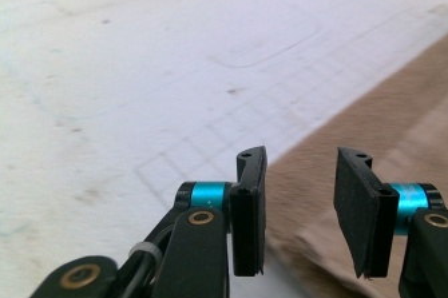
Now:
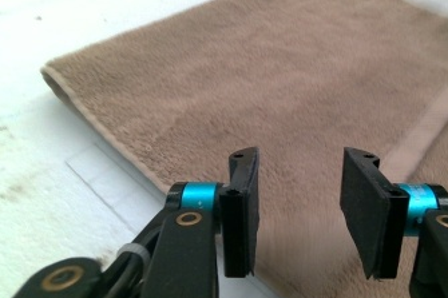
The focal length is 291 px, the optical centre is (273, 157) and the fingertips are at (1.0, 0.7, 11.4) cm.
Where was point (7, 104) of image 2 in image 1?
[80, 106]
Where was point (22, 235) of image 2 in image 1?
[98, 240]
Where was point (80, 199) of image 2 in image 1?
[150, 209]
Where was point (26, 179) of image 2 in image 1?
[100, 184]
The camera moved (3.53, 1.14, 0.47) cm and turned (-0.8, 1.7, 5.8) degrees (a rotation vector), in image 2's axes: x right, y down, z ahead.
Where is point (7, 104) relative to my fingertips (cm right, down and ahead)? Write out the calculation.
In image 1: (80, 106)
Lens distortion: small
Without the rotation = (80, 106) rotated by (0.8, -1.7, -5.8) degrees = (62, 121)
Shift in x = 62 - 7 = 55 px
Pixels from centre = 62 - 273 = -211 px
Depth = (focal length * move right - pixels from centre * move ahead) / shift = (291 * 3.53 - (-211) * 0.47) / 55 = (1027.23 - (-99.17)) / 55 = 1126.4 / 55 = 20.5 cm
Right of the camera ~ -18.9 cm
Down from the camera ~ -3.8 cm
Offset = (right, down, depth) - fingertips = (-18.9, -3.8, 20.5) - (1.0, 0.7, 11.4) = (-19.9, -4.5, 9.1) cm
Between the fingers? no
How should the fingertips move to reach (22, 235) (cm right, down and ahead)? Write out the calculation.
In image 1: (98, 240)
Lens distortion: small
Without the rotation = (98, 240) rotated by (0.8, -1.7, -5.8) degrees = (96, 255)
Shift in x = 96 - 22 = 74 px
Pixels from centre = 96 - 273 = -177 px
Depth = (focal length * move right - pixels from centre * move ahead) / shift = (291 * 3.53 - (-177) * 0.47) / 74 = (1027.23 - (-83.19)) / 74 = 1110.42 / 74 = 15.0 cm
Right of the camera ~ -13.1 cm
Down from the camera ~ 4.1 cm
Offset = (right, down, depth) - fingertips = (-13.1, 4.1, 15.0) - (1.0, 0.7, 11.4) = (-14.1, 3.4, 3.6) cm
Between the fingers? no
